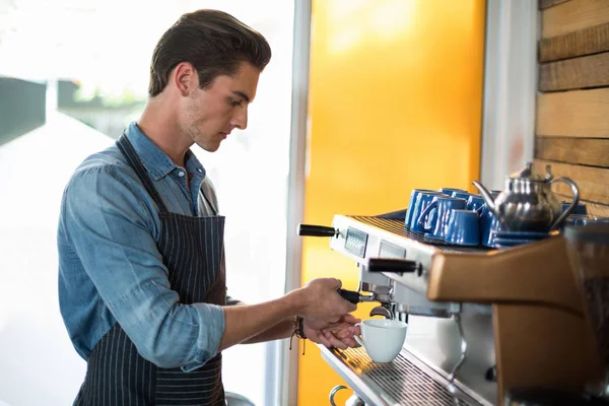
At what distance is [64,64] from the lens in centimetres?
272

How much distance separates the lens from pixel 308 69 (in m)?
2.88

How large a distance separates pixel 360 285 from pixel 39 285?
4.59ft

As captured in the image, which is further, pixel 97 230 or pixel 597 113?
pixel 597 113

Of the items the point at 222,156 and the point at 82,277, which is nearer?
the point at 82,277

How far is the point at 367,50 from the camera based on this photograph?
294 centimetres

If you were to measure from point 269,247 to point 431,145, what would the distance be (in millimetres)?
771

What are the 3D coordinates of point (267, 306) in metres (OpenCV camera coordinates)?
(-0.08, 0.22, 1.59)

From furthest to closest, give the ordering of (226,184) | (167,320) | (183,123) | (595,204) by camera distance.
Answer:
1. (226,184)
2. (595,204)
3. (183,123)
4. (167,320)

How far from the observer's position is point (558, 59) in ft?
9.02

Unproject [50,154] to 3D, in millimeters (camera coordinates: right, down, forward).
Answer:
(-911, -173, 2715)

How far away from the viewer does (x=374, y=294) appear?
1.76 metres

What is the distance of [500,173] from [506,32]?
0.55 m

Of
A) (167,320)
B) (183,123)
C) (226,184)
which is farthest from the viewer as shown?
(226,184)

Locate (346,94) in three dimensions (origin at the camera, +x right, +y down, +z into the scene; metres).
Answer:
(0.16, -0.42, 2.92)

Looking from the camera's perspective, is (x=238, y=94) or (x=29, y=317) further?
(x=29, y=317)

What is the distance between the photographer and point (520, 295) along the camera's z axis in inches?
45.5

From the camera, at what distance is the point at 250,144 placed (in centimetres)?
289

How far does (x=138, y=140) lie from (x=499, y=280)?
911 millimetres

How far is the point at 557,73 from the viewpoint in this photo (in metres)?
2.75

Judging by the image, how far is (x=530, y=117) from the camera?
296cm

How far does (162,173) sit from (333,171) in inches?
51.0

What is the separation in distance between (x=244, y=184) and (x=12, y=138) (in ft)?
2.77
